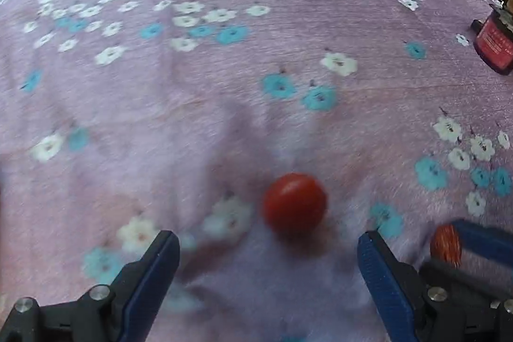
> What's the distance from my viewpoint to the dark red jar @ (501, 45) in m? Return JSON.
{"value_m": 0.203}
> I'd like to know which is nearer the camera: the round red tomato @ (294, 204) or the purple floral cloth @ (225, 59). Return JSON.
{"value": "round red tomato"}
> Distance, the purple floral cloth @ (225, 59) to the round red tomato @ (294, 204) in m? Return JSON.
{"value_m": 0.125}
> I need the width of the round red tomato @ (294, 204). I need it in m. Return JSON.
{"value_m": 0.029}
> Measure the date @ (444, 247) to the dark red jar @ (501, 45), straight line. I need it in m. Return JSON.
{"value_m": 0.230}
